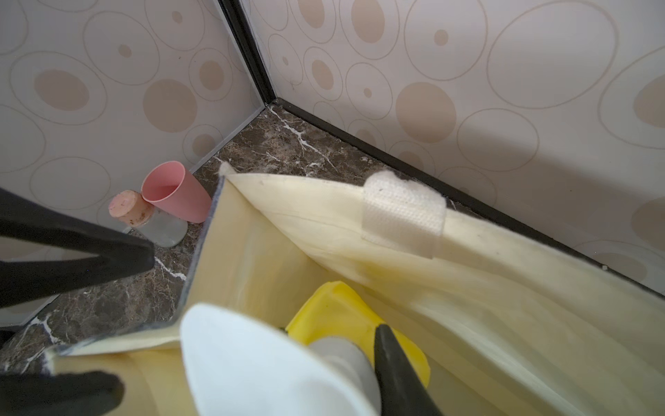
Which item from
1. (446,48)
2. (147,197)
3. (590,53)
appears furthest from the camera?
(147,197)

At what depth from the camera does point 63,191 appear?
16.94 inches

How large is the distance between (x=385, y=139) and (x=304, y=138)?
18.2 cm

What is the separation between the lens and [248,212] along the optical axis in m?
0.14

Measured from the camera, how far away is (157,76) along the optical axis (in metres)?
0.46

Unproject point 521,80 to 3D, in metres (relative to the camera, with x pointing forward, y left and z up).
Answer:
(0.270, -0.221, 0.136)

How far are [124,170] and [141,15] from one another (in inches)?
10.76

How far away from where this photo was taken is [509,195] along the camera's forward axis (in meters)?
0.38

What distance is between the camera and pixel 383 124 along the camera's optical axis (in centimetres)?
46.2

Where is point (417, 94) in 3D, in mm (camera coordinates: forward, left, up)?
(369, -137, 165)

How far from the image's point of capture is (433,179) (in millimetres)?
460

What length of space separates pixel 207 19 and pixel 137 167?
32.7 centimetres

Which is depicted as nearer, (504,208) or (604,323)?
(604,323)

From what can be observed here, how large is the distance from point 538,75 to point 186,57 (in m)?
0.59

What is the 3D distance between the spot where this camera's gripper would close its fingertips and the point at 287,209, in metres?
0.07

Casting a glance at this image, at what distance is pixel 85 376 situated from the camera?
67 mm

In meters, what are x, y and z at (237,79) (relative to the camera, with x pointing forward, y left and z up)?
(0.587, 0.237, 0.300)

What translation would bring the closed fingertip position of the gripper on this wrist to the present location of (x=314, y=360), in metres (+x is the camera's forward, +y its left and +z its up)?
(-0.036, 0.005, 0.014)

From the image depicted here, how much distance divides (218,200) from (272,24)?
1.594ft

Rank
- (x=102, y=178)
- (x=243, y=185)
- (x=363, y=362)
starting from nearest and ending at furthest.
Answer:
1. (x=363, y=362)
2. (x=243, y=185)
3. (x=102, y=178)

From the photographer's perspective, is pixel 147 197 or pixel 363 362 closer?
pixel 363 362

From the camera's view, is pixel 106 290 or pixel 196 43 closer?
pixel 106 290

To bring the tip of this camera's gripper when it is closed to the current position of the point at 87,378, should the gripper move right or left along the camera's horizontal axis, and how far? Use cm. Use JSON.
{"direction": "left", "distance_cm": 7.1}

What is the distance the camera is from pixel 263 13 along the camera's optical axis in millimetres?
463

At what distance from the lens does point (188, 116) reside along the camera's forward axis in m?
0.54

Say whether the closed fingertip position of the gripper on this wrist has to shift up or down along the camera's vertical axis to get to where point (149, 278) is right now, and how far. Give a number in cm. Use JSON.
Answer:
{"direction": "down", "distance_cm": 7.3}

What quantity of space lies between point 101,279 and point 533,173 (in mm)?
462
